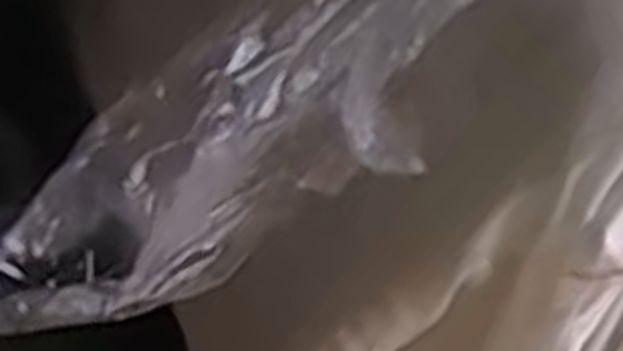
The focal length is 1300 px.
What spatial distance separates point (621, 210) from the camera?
1.483 feet

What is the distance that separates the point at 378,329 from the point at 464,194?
9.7cm

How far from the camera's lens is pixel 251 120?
0.45 metres

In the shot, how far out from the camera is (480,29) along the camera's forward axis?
45.6 cm

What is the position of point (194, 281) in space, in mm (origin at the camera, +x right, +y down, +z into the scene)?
(-45, 41, 505)

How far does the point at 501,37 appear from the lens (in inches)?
17.94

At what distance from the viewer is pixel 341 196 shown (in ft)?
1.68

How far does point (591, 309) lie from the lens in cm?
49.4

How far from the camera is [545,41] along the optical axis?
0.45m

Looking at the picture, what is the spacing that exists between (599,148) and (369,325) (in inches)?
5.95

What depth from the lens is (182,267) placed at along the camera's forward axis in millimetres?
496

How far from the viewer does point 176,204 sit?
0.45 meters

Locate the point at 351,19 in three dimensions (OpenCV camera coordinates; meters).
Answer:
(0.014, -0.055, 0.462)

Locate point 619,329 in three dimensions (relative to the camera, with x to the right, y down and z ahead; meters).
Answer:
(0.124, 0.062, 0.536)
